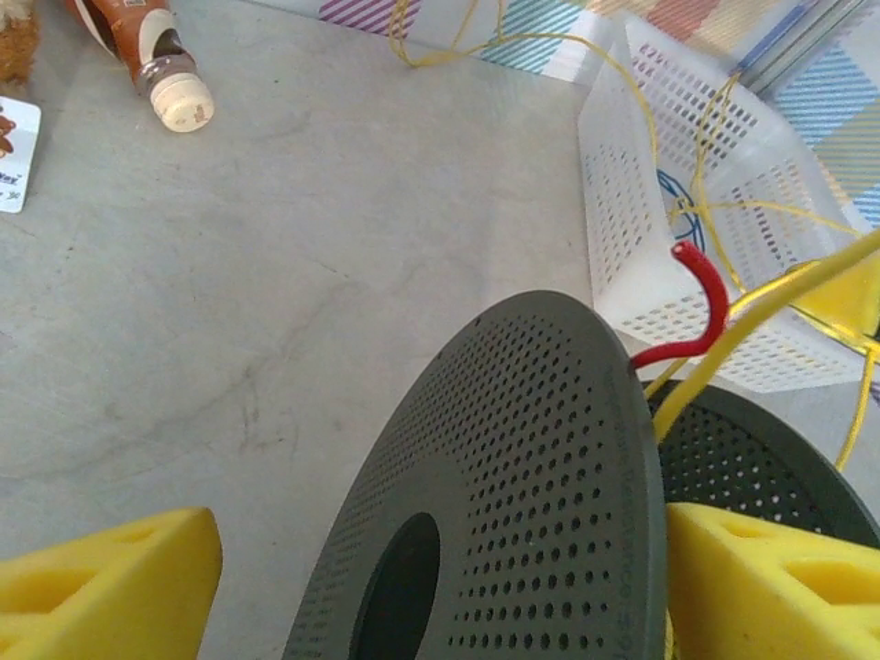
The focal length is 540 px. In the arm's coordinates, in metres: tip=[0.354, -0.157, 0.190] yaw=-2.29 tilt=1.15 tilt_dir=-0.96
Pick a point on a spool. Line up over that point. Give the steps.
Spool: pixel (535, 454)
Spot straight below the gripper: (239, 644)
Offset right in the picture: about 0.019 m
Offset up in the picture: about 0.016 m
Picture right, in the arm's axes = (cos(yaw), sin(yaw)) = (cos(-2.29), sin(-2.29)) = (-0.659, -0.752)
Picture up, in the arm's axes = (-sin(yaw), cos(yaw)) = (0.752, -0.659)
Move = offset right * picture right + offset up * picture up = 0.019 * (-0.659, -0.752) + 0.016 * (0.752, -0.659) = (0.000, -0.025) m
New position = tip + move = (0.354, -0.157) + (0.000, -0.025) = (0.354, -0.182) m
Distance to move = sqrt(0.000^2 + (-0.025)^2) = 0.025 m
Lined up before moving (within 0.02 m)? 0.025 >= 0.02, so no
